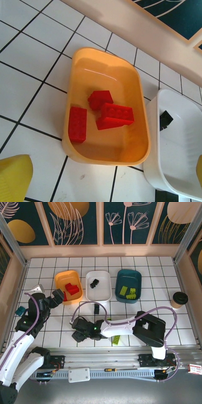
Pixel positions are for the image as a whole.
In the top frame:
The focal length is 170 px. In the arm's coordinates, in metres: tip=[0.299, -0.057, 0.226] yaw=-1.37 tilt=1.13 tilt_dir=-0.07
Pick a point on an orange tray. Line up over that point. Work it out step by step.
Orange tray: at (104, 76)
Going straight down, the gripper lands at: (43, 193)
Offset right in the picture ≈ 0.088 m
Offset up in the picture ≈ 0.267 m
Picture right, in the arm's axes = (cos(yaw), sin(yaw)) = (cos(-1.37), sin(-1.37)) = (0.199, -0.980)
Picture up, in the arm's axes = (-sin(yaw), cos(yaw)) = (0.980, 0.199)
Move = offset right × picture right + offset up × picture up = 0.088 × (0.199, -0.980) + 0.267 × (0.980, 0.199) = (0.279, -0.033) m
Target = tip + move = (0.299, -0.057) + (0.279, -0.033) = (0.578, -0.090) m
Distance to move = √(0.279² + (-0.033)²) = 0.281 m
Lined up before moving (within 0.02 m)? 0.281 ≥ 0.02, so no
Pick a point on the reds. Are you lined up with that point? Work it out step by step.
Reds: at (116, 115)
Going straight down, the gripper lands at: (43, 193)
Offset right in the picture ≈ 0.094 m
Offset up in the picture ≈ 0.130 m
Picture right, in the arm's axes = (cos(yaw), sin(yaw)) = (cos(-1.37), sin(-1.37)) = (0.199, -0.980)
Picture up, in the arm's axes = (-sin(yaw), cos(yaw)) = (0.980, 0.199)
Move = offset right × picture right + offset up × picture up = 0.094 × (0.199, -0.980) + 0.130 × (0.980, 0.199) = (0.146, -0.066) m
Target = tip + move = (0.299, -0.057) + (0.146, -0.066) = (0.445, -0.123) m
Distance to move = √(0.146² + (-0.066)²) = 0.160 m
Lined up (within 0.02 m)? 0.160 ≥ 0.02, so no
